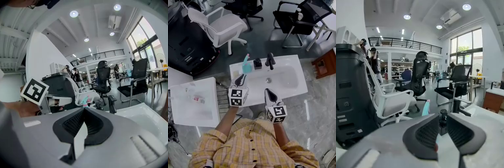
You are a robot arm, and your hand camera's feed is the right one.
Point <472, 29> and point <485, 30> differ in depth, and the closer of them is point <485, 30>.
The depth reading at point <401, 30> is 4.6 metres.
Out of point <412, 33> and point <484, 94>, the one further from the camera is point <412, 33>.
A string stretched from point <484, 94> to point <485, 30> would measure 3.9 metres.
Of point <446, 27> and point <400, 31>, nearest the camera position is point <446, 27>.
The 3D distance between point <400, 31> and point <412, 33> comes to 1.0 metres.
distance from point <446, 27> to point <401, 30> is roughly 3.8 metres
